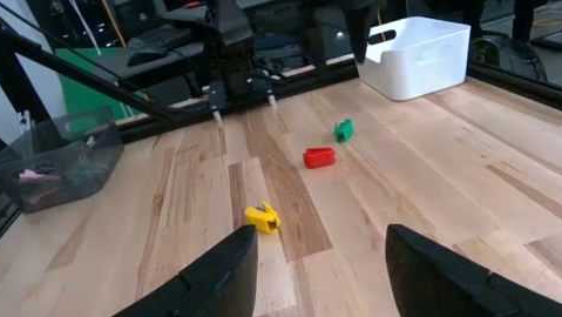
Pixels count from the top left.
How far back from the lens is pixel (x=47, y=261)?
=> 43.1 centimetres
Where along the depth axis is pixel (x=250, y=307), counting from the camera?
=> 9.4 centimetres
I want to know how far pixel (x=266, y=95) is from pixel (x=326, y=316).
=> 51.6 centimetres
